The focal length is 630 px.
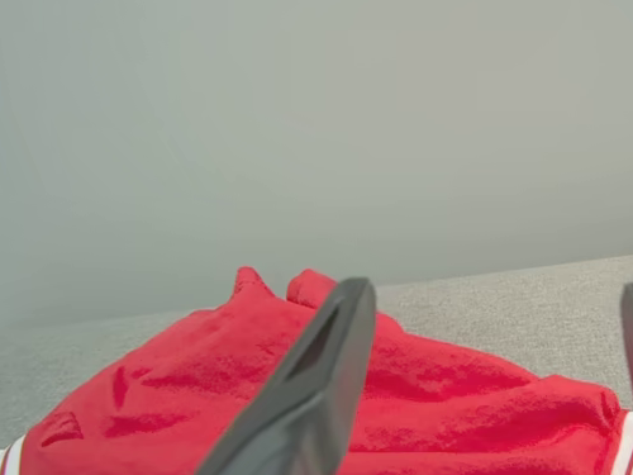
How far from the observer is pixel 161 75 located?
2.265 ft

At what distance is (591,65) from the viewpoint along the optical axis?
54.1 centimetres

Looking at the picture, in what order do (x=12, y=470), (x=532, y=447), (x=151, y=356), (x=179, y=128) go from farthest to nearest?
(x=179, y=128) > (x=151, y=356) > (x=12, y=470) > (x=532, y=447)

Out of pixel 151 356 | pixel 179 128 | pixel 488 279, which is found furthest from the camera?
pixel 179 128

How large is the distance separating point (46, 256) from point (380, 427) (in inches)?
26.11

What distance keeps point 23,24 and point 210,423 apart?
0.53 metres

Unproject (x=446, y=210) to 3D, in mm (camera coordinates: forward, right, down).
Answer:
(657, 138, -29)

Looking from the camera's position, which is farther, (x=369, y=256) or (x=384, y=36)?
(x=369, y=256)

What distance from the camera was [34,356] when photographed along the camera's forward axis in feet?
1.72

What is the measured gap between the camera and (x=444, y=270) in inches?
27.19

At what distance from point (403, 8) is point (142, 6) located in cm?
25.9

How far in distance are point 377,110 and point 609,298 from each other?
32.5 cm

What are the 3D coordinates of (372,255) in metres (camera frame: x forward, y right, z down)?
(0.712, 0.064, 0.020)

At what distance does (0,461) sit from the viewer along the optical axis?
380mm

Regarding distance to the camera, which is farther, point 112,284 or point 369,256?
point 112,284

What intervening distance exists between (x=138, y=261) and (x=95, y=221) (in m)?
0.07

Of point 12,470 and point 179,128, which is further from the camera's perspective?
point 179,128

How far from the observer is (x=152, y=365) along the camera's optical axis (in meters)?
0.40

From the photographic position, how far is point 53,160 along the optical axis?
30.95 inches

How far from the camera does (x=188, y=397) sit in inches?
14.95

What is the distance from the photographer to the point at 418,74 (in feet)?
1.97

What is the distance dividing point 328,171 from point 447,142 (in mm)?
134

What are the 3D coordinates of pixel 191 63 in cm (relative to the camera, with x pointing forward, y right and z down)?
(67.4, -12.1, -17.5)
